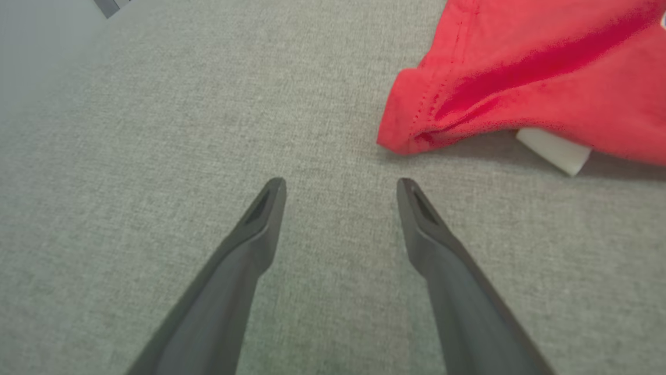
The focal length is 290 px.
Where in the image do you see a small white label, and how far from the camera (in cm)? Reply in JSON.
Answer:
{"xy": [553, 151], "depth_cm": 10.7}

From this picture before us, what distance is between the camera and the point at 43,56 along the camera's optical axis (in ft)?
1.607

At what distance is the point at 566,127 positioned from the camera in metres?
0.100

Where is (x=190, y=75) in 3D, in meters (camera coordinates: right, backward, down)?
(-0.080, -0.155, -0.063)

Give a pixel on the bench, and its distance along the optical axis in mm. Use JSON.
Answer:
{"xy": [165, 116], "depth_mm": 142}

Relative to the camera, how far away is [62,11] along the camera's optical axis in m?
0.499

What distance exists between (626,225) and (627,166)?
0.087ft

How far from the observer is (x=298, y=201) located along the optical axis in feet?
0.373

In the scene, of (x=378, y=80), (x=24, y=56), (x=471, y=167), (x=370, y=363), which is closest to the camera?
(x=370, y=363)

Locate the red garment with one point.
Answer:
(543, 57)

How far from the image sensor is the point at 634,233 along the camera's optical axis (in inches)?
3.79

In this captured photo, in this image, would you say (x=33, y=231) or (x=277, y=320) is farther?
(x=33, y=231)

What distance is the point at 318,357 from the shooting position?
93 millimetres

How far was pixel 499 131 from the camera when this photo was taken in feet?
0.392

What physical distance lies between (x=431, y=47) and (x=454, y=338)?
0.442ft

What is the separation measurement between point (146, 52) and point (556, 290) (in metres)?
0.240

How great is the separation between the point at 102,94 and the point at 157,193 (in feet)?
0.287

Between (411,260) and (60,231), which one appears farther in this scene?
(60,231)

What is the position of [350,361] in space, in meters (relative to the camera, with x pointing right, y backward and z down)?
(0.006, -0.092, 0.055)

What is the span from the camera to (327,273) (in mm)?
102
